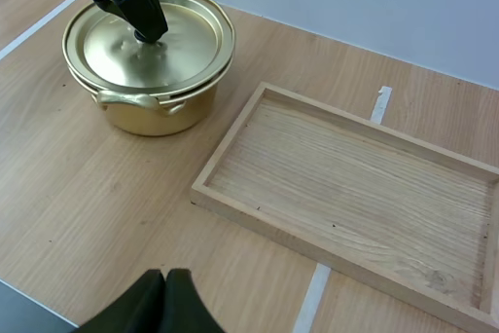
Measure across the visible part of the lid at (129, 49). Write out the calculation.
Actual size ~ 16.6 cm
Edge pixels: (69, 66), (229, 23)
Size in the image = sqrt((229 - 69)**2 + (66 - 23)**2) = 166 px
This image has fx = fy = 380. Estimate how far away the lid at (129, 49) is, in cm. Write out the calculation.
Distance from the camera = focal length * actual size / size in the image = 380 * 16.6 / 166 = 38.0 cm
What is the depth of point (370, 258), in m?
0.32
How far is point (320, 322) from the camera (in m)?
0.30
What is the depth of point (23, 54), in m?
0.47
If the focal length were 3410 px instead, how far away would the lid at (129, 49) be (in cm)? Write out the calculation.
Distance from the camera = focal length * actual size / size in the image = 3410 * 16.6 / 166 = 341.0 cm
